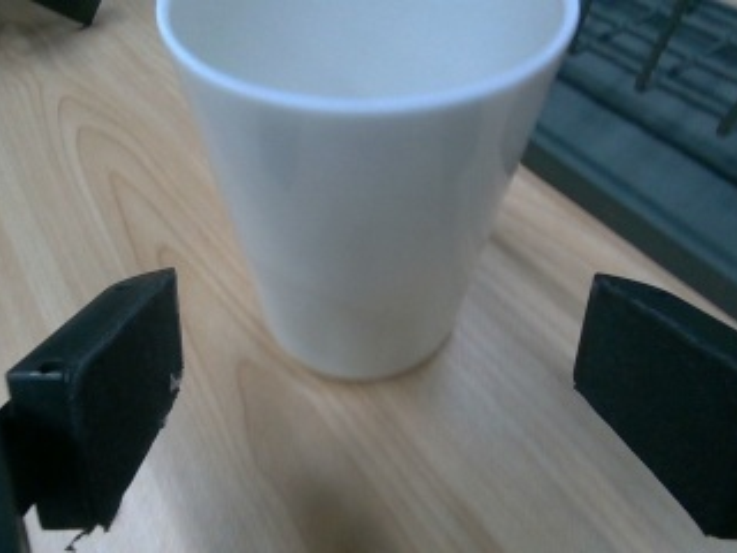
Operator: The surface at (130, 245) is further than the upright white cup located at (365, 173) by how much (inches)? Roughly is fine.
Robot: 4 in
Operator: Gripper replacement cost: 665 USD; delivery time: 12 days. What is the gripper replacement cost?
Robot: The gripper replacement costs 665 USD.
Operator: Work out which of the surface at (233, 111) and the surface at (362, 381) is closer to the camera.
Robot: the surface at (233, 111)
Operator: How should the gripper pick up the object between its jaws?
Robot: Gently, by its sides
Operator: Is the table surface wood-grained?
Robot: Yes, light wood grain
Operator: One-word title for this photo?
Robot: Cup
Operator: The surface at (563, 102) vs the surface at (622, 512): is the first one nearer the camera? Answer yes or no.
Robot: no
Operator: How far does the surface at (461, 521) lie from the point of view of this shot (inches)? Roughly is fine.
Robot: 5 in
